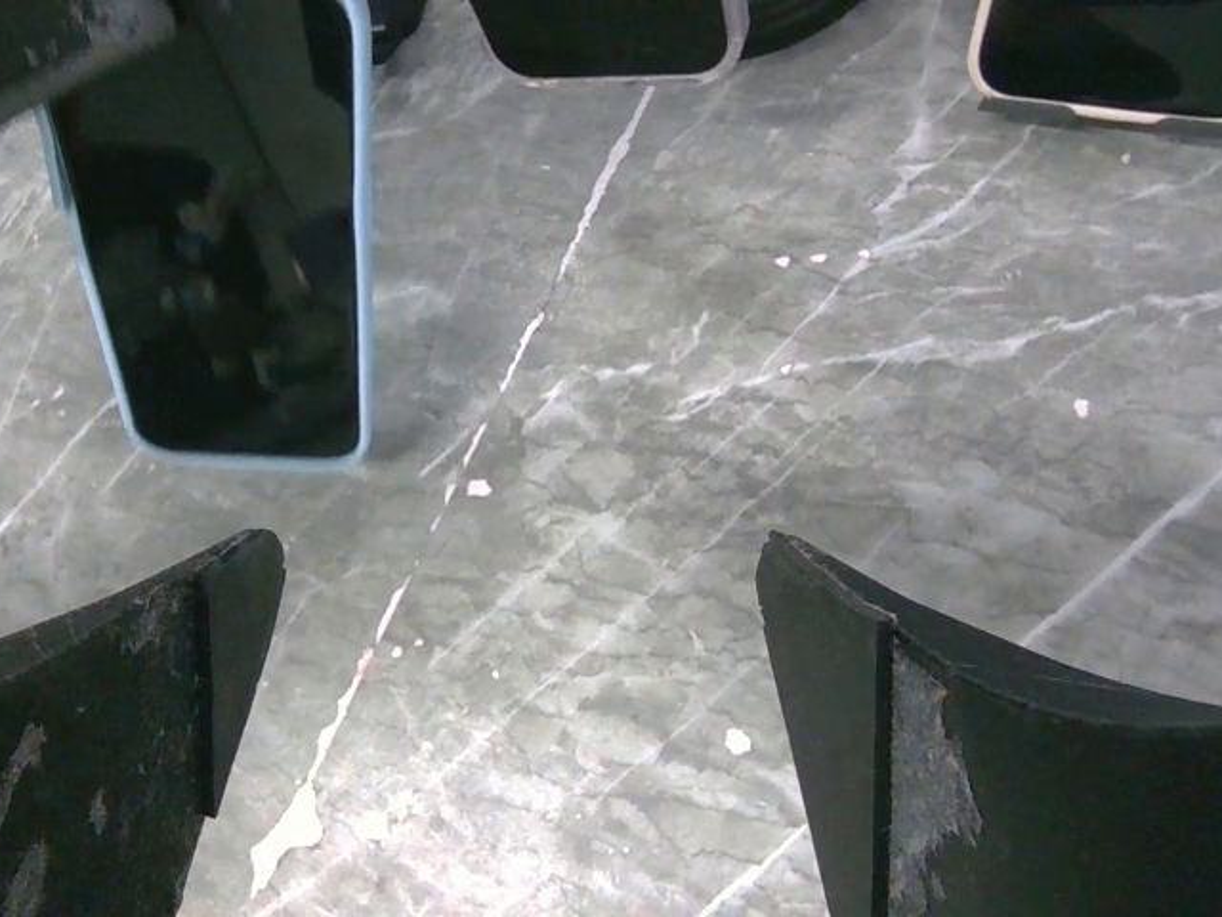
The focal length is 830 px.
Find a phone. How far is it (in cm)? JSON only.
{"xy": [210, 144], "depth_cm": 19.4}
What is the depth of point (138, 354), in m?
0.229
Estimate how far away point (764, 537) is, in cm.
24.3
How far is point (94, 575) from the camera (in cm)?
32.4
